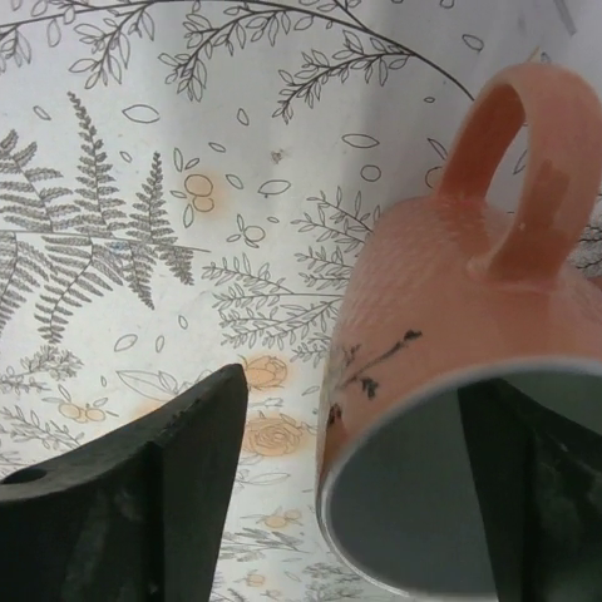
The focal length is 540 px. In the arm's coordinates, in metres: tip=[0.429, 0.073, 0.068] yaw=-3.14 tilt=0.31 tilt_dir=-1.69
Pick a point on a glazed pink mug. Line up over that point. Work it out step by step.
Glazed pink mug: pixel (469, 306)
Where the gripper would land: (352, 373)
Gap right in the picture ≈ 0.022 m
Gap up in the picture ≈ 0.040 m
Picture right, in the arm's axes = (cos(yaw), sin(yaw)) = (cos(-3.14), sin(-3.14)) = (-1.000, -0.002)
Picture up, in the arm's axes = (-sin(yaw), cos(yaw)) = (0.002, -1.000)
Move = gap right · picture right + gap up · picture up = 0.022 · (-1.000, -0.002) + 0.040 · (0.002, -1.000) = (-0.022, -0.040) m
Target = tip + move = (0.429, 0.073) + (-0.022, -0.040) = (0.407, 0.033) m
Length of the move = √((-0.022)² + (-0.040)²) = 0.046 m
Already lined up (within 0.02 m)? 0.046 ≥ 0.02, so no
